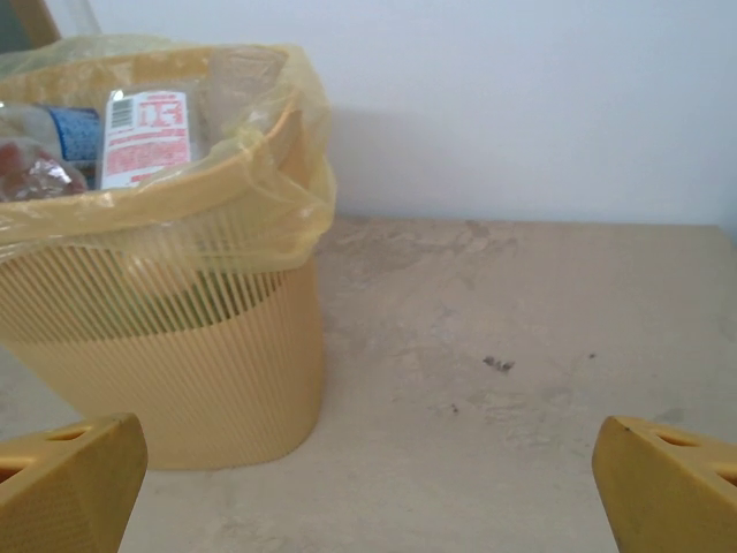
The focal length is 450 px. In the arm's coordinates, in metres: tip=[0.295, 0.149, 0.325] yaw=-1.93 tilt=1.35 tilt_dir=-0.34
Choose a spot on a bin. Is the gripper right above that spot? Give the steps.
Bin: at (172, 369)
Where the gripper would land: below the picture
Offset right in the picture ~ -0.147 m
Offset up in the picture ~ 0.142 m
Picture right, in the arm's axes = (cos(yaw), sin(yaw)) = (cos(-1.93), sin(-1.93)) = (-0.352, -0.936)
Picture up, in the arm's axes = (-sin(yaw), cos(yaw)) = (0.936, -0.352)
Move = offset right * picture right + offset up * picture up = -0.147 * (-0.352, -0.936) + 0.142 * (0.936, -0.352) = (0.185, 0.088) m
Goal = tip + move = (0.295, 0.149) + (0.185, 0.088) = (0.480, 0.237) m
Length of the move = sqrt(0.185**2 + 0.088**2) = 0.205 m
Lined up (within 0.02 m)? 0.205 >= 0.02, so no
